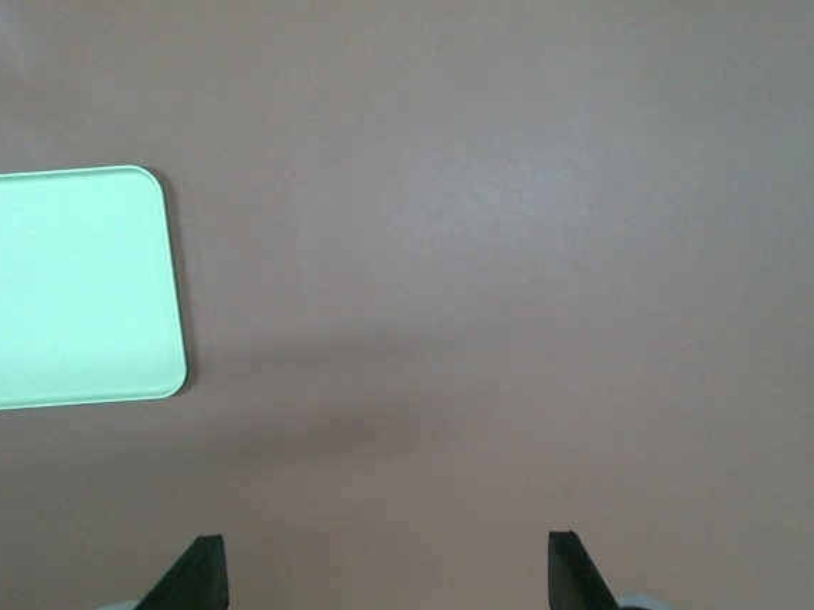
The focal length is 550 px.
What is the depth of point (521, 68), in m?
0.598
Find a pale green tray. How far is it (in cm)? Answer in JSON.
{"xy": [72, 300], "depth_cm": 62.9}
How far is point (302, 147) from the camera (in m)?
0.609
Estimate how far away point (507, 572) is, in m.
0.690
